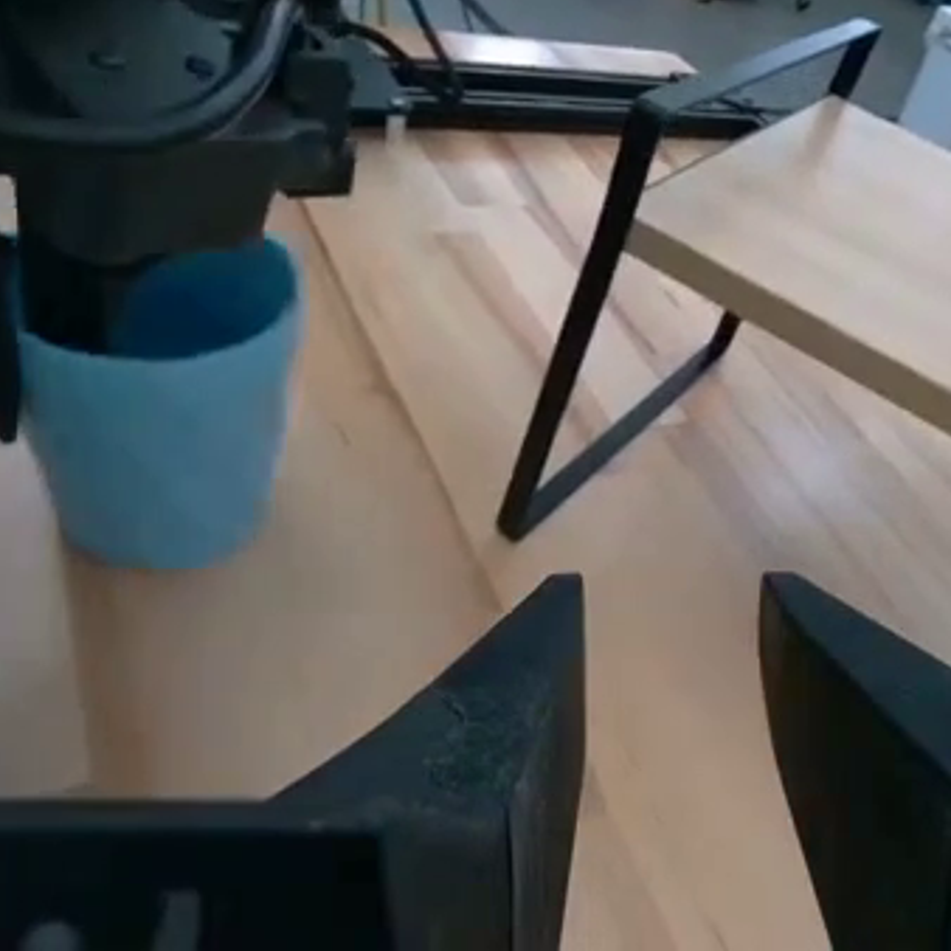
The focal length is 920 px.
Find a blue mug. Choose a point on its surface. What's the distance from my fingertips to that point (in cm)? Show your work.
Where the fingertips would meet: at (684, 607), depth ≈ 10.9 cm
Blue mug: at (156, 415), depth ≈ 25.7 cm
Forward = object depth − fingertip depth = 25.7 − 10.9 = 14.8 cm
Right of the fingertips ≈ -13.5 cm
Down from the fingertips ≈ -2.9 cm
Distance = √(forward² + right² + down²) = √(14.8² + (-13.5)² + (-2.9)²) = 20.2 cm
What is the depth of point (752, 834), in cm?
29.7
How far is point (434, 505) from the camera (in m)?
0.369
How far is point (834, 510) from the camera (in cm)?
43.2
